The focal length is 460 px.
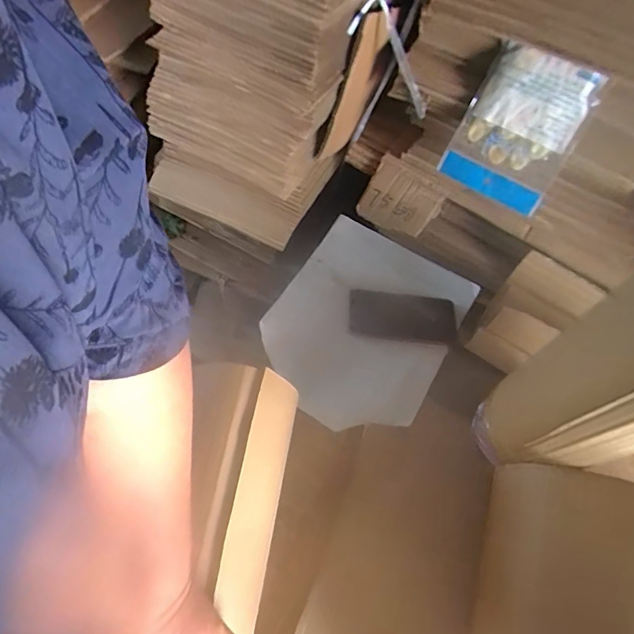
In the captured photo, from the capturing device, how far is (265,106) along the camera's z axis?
2.088 feet

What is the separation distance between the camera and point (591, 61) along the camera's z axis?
468 millimetres

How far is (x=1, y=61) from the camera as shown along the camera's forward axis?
14.1 centimetres

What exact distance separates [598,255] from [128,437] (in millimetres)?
602

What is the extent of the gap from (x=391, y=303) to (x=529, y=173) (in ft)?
0.84

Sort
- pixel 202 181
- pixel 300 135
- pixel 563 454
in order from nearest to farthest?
pixel 563 454, pixel 300 135, pixel 202 181

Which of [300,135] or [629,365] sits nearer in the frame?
[629,365]

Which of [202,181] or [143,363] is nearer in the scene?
[143,363]

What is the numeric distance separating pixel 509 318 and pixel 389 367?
17.4 centimetres

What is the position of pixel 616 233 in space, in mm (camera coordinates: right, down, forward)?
(378, -106, 576)

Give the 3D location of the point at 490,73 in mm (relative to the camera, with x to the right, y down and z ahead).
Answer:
(210, -295, 552)

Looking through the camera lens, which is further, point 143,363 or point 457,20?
point 457,20

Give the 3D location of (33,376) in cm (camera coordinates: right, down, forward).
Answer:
(-9.6, 2.0, 15.4)

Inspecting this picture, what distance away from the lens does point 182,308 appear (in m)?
0.29

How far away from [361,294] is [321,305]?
6.6 cm

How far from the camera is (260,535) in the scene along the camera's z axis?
0.46m

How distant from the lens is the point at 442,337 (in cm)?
67.6

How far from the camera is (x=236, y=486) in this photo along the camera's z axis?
0.45 metres

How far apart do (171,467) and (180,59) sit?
1.951 ft

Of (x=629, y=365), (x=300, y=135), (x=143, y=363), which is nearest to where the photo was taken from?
(x=143, y=363)

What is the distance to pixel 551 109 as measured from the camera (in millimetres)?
522

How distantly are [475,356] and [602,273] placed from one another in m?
0.20

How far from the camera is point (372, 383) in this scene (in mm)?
642
